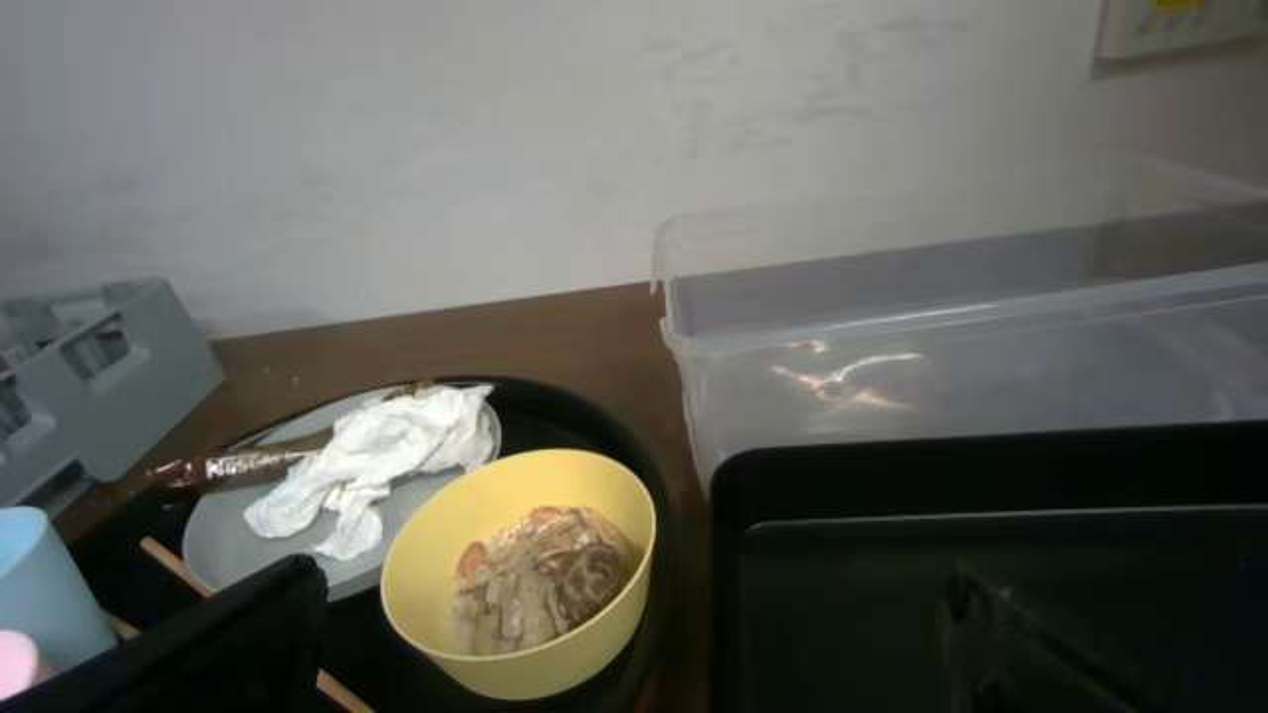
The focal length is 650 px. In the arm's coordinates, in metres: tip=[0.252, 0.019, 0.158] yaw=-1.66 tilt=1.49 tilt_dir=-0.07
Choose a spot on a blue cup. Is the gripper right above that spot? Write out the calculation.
Blue cup: pixel (50, 611)
Where the gripper would land: below the image
Error right in the image ~ -0.278 m
Error up in the image ~ 0.121 m
Image right, in the arm's axes = (cos(yaw), sin(yaw)) = (cos(-1.66), sin(-1.66)) = (-0.089, -0.996)
Image up, in the arm's axes = (-sin(yaw), cos(yaw)) = (0.996, -0.089)
Move = error right * image right + error up * image up = -0.278 * (-0.089, -0.996) + 0.121 * (0.996, -0.089) = (0.145, 0.266) m
Target = tip + move = (0.252, 0.019) + (0.145, 0.266) = (0.397, 0.285) m
Length of the move = sqrt(0.145**2 + 0.266**2) = 0.303 m
Lined up (within 0.02 m)? 0.303 >= 0.02, so no
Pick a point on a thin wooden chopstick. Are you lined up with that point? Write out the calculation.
Thin wooden chopstick: pixel (161, 553)
Where the gripper would land: below the image
Error right in the image ~ -0.305 m
Error up in the image ~ 0.200 m
Image right, in the arm's axes = (cos(yaw), sin(yaw)) = (cos(-1.66), sin(-1.66)) = (-0.089, -0.996)
Image up, in the arm's axes = (-sin(yaw), cos(yaw)) = (0.996, -0.089)
Move = error right * image right + error up * image up = -0.305 * (-0.089, -0.996) + 0.200 * (0.996, -0.089) = (0.226, 0.286) m
Target = tip + move = (0.252, 0.019) + (0.226, 0.286) = (0.478, 0.305) m
Length of the move = sqrt(0.226**2 + 0.286**2) = 0.365 m
Lined up (within 0.02 m)? 0.365 >= 0.02, so no
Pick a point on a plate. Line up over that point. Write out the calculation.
Plate: pixel (230, 553)
Where the gripper would land: below the image
Error right in the image ~ -0.254 m
Error up in the image ~ 0.189 m
Image right, in the arm's axes = (cos(yaw), sin(yaw)) = (cos(-1.66), sin(-1.66)) = (-0.089, -0.996)
Image up, in the arm's axes = (-sin(yaw), cos(yaw)) = (0.996, -0.089)
Move = error right * image right + error up * image up = -0.254 * (-0.089, -0.996) + 0.189 * (0.996, -0.089) = (0.211, 0.236) m
Target = tip + move = (0.252, 0.019) + (0.211, 0.236) = (0.463, 0.255) m
Length of the move = sqrt(0.211**2 + 0.236**2) = 0.317 m
Lined up before the move (within 0.02 m)? 0.317 >= 0.02, so no
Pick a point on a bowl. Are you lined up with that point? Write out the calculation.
Bowl: pixel (535, 478)
Where the gripper would land: below the image
Error right in the image ~ -0.072 m
Error up in the image ~ 0.191 m
Image right, in the arm's axes = (cos(yaw), sin(yaw)) = (cos(-1.66), sin(-1.66)) = (-0.089, -0.996)
Image up, in the arm's axes = (-sin(yaw), cos(yaw)) = (0.996, -0.089)
Move = error right * image right + error up * image up = -0.072 * (-0.089, -0.996) + 0.191 * (0.996, -0.089) = (0.197, 0.055) m
Target = tip + move = (0.252, 0.019) + (0.197, 0.055) = (0.449, 0.074) m
Length of the move = sqrt(0.197**2 + 0.055**2) = 0.205 m
Lined up (within 0.02 m)? 0.205 >= 0.02, so no
